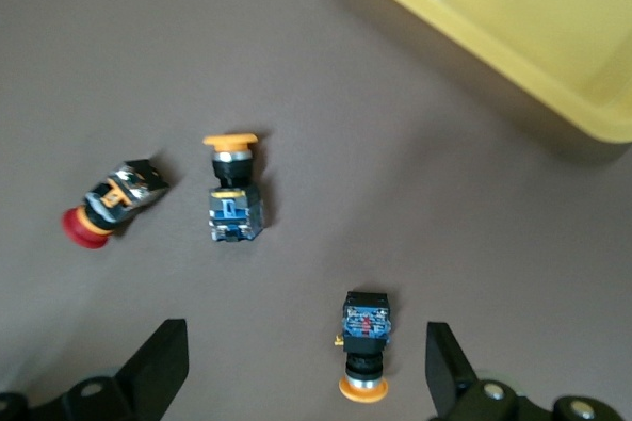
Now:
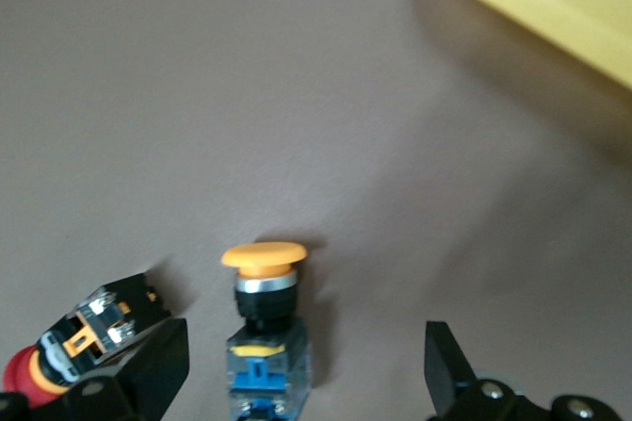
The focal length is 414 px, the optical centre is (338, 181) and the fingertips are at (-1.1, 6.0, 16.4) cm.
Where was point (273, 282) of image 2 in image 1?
[236, 155]
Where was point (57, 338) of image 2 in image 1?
[95, 196]
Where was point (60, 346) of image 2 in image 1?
[99, 201]
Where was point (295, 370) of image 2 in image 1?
[253, 209]
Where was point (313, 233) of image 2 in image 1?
[263, 128]
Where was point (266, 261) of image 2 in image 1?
[232, 140]
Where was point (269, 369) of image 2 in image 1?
[236, 206]
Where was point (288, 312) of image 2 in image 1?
[247, 175]
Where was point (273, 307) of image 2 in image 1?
[237, 169]
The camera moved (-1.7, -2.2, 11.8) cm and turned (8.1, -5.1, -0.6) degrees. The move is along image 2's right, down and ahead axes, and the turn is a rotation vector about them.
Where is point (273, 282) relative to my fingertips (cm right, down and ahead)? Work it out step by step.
Same point in image 1: (236, 155)
Lens distortion: small
Without the rotation = (236, 155) rotated by (-8.1, 5.1, 0.6) degrees = (274, 213)
Shift in y = 213 − 282 = -69 px
Pixels from centre = 213 − 181 = 32 px
Depth = (focal length × move down − pixels from centre × move ahead) / shift = (414 × (-2.2) − 32 × 11.8) / (-69) = (-910.8 − 377.6) / (-69) = -1288.4 / (-69) = 18.7 cm
Right of the camera = (x − centre x) × depth / focal length = (273 − 338) × 18.7 / 414 = -2.9 cm
Down from the camera = (y − centre y) × depth / focal length = (282 − 181) × 18.7 / 414 = 4.6 cm
From the fingertips = (right, down, depth) − fingertips = (-2.9, 4.6, 18.7) − (-1.1, 6.0, 16.4) = (-1.8, -1.4, 2.3) cm
Between the fingers? no
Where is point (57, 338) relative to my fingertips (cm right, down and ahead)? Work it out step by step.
Same point in image 1: (95, 196)
Lens distortion: small
Without the rotation = (95, 196) rotated by (-8.1, 5.1, 0.6) degrees = (139, 251)
Shift in y = 251 − 338 = -87 px
Pixels from centre = 251 − 181 = 70 px
Depth = (focal length × move down − pixels from centre × move ahead) / shift = (414 × (-2.2) − 70 × 11.8) / (-87) = (-910.8 − 826) / (-87) = -1736.8 / (-87) = 20.0 cm
Right of the camera ≈ -13.8 cm
Down from the camera ≈ 7.7 cm
From the fingertips = (right, down, depth) − fingertips = (-13.8, 7.7, 20.0) − (-1.1, 6.0, 16.4) = (-12.7, 1.7, 3.6) cm
Between the fingers? no
